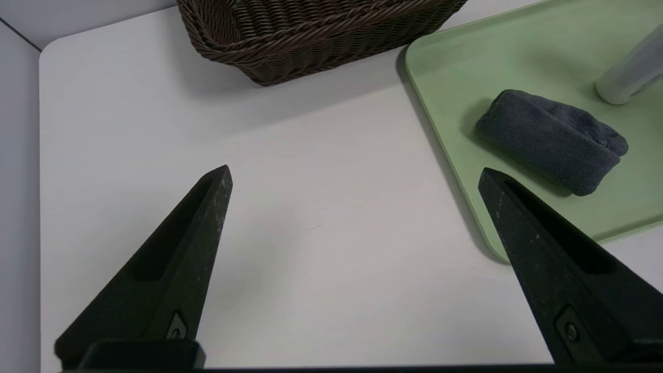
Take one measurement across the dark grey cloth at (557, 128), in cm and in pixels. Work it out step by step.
Actual span ~ 6.3 cm
Edge pixels: (533, 167), (571, 106)
Span in the image = sqrt((571 - 533)**2 + (167 - 106)**2) = 72 px
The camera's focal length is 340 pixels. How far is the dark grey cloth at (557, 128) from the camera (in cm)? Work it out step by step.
Distance = focal length * actual span / span in the image = 340 * 6.3 / 72 = 29.8 cm
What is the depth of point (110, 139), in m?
0.383
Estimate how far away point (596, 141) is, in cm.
28.5
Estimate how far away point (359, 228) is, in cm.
32.9
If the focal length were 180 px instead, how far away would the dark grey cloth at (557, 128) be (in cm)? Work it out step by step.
Distance = focal length * actual span / span in the image = 180 * 6.3 / 72 = 15.8 cm
